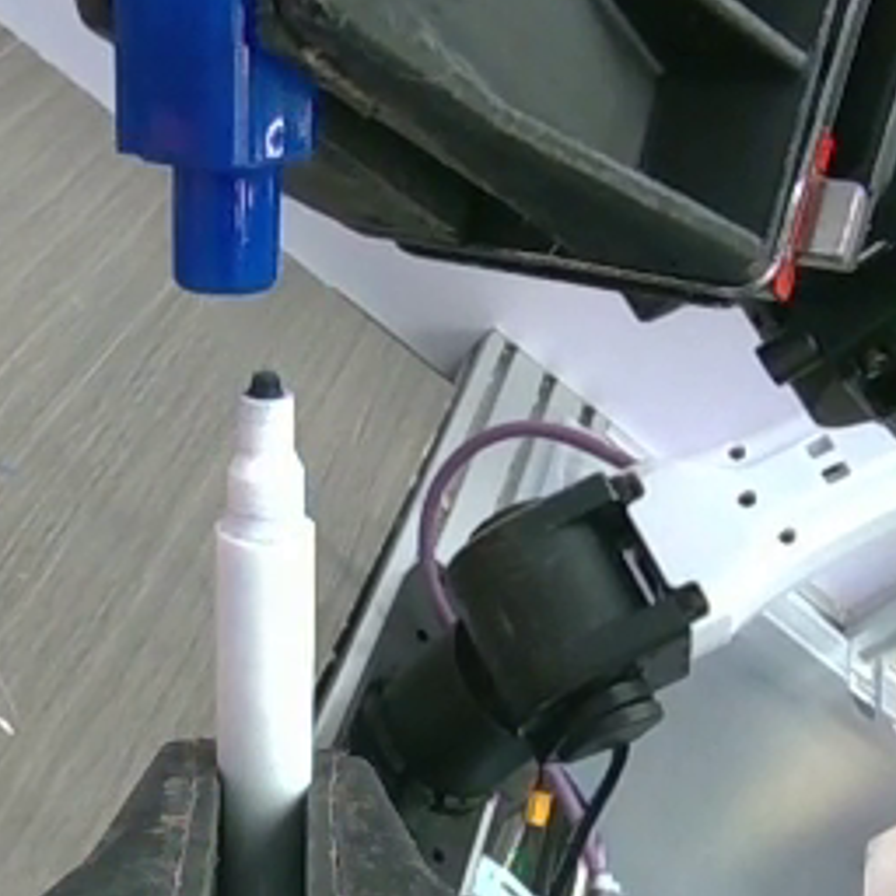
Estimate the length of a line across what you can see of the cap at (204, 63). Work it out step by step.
Actual size: about 1.3 cm
Endpoints: (115, 70), (276, 59)
Size in the image = sqrt((276 - 115)^2 + (70 - 59)^2) = 161 px
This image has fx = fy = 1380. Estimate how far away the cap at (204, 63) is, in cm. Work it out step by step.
Distance = focal length * actual size / size in the image = 1380 * 1.3 / 161 = 11.1 cm
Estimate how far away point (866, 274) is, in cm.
27.8
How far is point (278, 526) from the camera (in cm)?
12.0
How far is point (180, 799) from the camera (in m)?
0.13
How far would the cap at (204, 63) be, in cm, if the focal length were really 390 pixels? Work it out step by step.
Distance = focal length * actual size / size in the image = 390 * 1.3 / 161 = 3.1 cm
